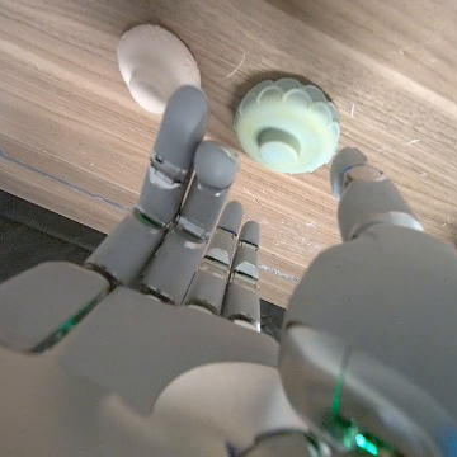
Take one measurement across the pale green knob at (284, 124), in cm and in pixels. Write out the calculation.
Physical size ≈ 6.1 cm
Endpoints: (235, 113), (339, 138)
Apparent size = √((339 - 235)² + (138 - 113)²) = 107 px
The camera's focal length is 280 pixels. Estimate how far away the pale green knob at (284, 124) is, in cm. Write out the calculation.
Depth = focal length × physical size / apparent size = 280 × 6.1 / 107 = 16.0 cm
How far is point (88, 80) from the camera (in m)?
0.21
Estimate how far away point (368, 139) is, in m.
0.17
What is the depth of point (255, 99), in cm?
15.7
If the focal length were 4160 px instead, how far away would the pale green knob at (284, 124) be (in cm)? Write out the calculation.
Depth = focal length × physical size / apparent size = 4160 × 6.1 / 107 = 237.2 cm
